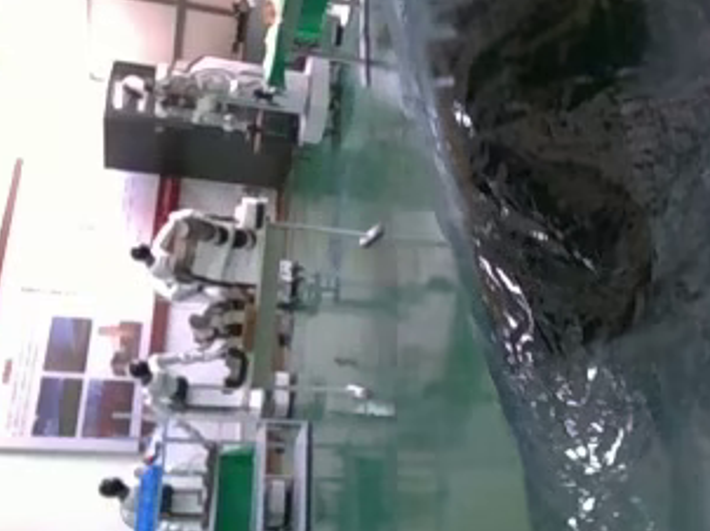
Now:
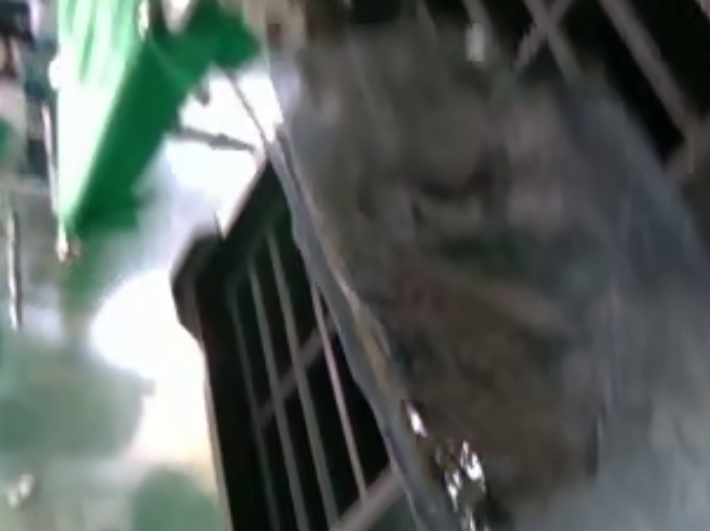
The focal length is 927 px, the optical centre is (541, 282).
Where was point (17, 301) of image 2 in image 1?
[366, 64]
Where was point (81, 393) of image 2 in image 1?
[418, 151]
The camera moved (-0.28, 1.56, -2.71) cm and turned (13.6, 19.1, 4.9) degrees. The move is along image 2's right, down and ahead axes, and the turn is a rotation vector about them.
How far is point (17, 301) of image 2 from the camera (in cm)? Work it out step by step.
Same point in image 1: (366, 64)
Lens distortion: small
Corrected for the turn = (366, 64) rotated by (-13.6, -19.1, -4.9) degrees = (8, 308)
Parallax in x = 8 - 17 = -9 px, too small to triangulate
Estimated depth ≈ 549.8 cm
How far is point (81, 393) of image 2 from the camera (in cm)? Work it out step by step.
Same point in image 1: (418, 151)
Lens distortion: small
Corrected for the turn = (418, 151) rotated by (-13.6, -19.1, -4.9) degrees = (73, 398)
Parallax in x = 73 - 81 = -8 px, too small to triangulate
Estimated depth ≈ 427.9 cm
